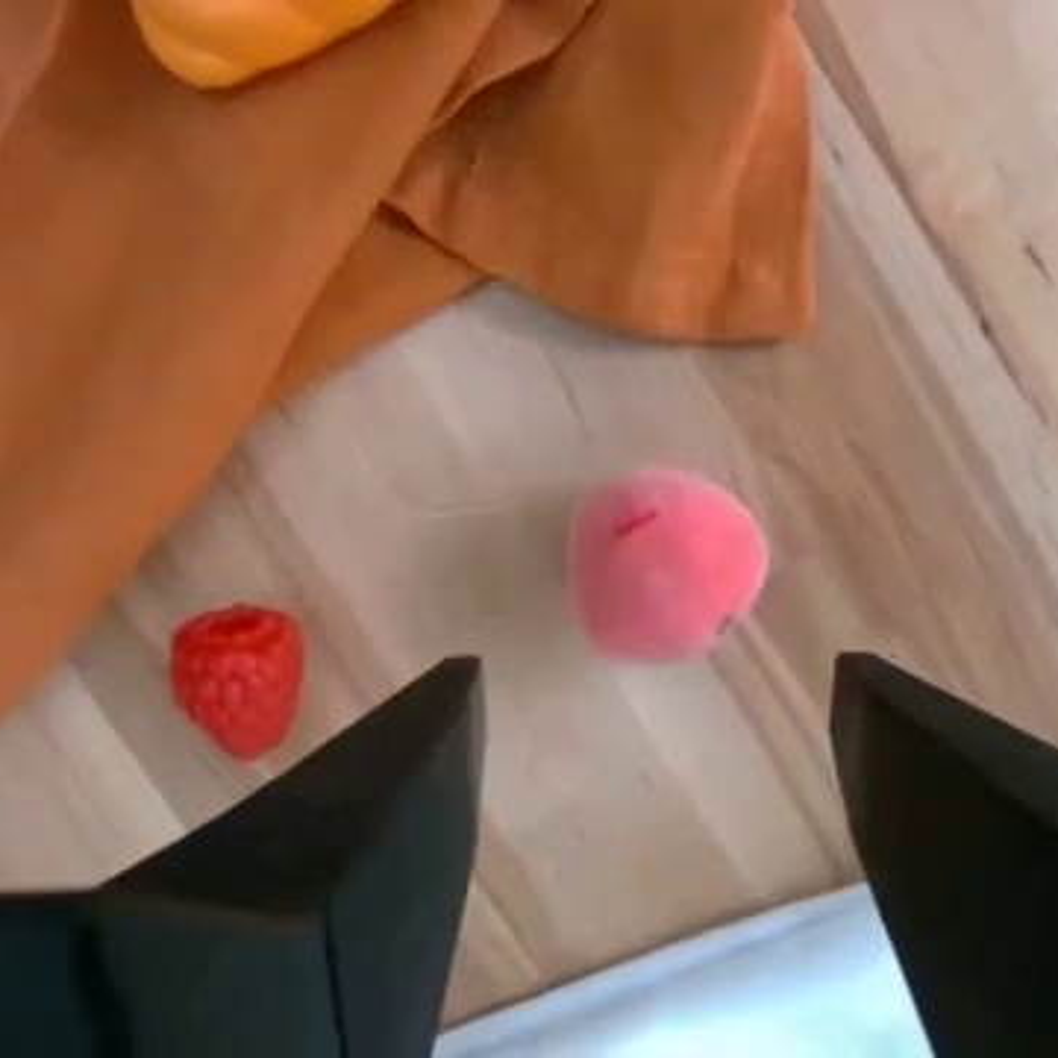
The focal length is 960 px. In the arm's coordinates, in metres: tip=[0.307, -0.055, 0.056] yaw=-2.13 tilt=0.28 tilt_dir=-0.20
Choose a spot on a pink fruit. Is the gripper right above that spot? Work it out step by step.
Pink fruit: at (668, 553)
Spot straight below the gripper: (676, 628)
Gap right in the image ≈ -0.001 m
Gap up in the image ≈ 0.011 m
Image right, in the arm's axes = (cos(yaw), sin(yaw)) = (cos(-2.13), sin(-2.13)) = (-0.531, -0.848)
Image up, in the arm's axes = (-sin(yaw), cos(yaw)) = (0.848, -0.531)
Move = gap right × image right + gap up × image up = -0.001 × (-0.531, -0.848) + 0.011 × (0.848, -0.531) = (0.010, -0.005) m
New position = tip + move = (0.307, -0.055) + (0.010, -0.005) = (0.317, -0.060) m
Length of the move = √(0.010² + (-0.005)²) = 0.011 m
Lined up (within 0.02 m)? 0.011 < 0.02, so yes
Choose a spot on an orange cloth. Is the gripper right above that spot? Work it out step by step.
Orange cloth: at (4, 260)
Spot straight below the gripper: (676, 628)
Gap right in the image ≈ -0.120 m
Gap up in the image ≈ 0.059 m
Image right, in the arm's axes = (cos(yaw), sin(yaw)) = (cos(-2.13), sin(-2.13)) = (-0.531, -0.848)
Image up, in the arm's axes = (-sin(yaw), cos(yaw)) = (0.848, -0.531)
Move = gap right × image right + gap up × image up = -0.120 × (-0.531, -0.848) + 0.059 × (0.848, -0.531) = (0.114, 0.070) m
New position = tip + move = (0.307, -0.055) + (0.114, 0.070) = (0.421, 0.015) m
Length of the move = √(0.114² + 0.070²) = 0.134 m
Lined up (within 0.02 m)? 0.134 ≥ 0.02, so no
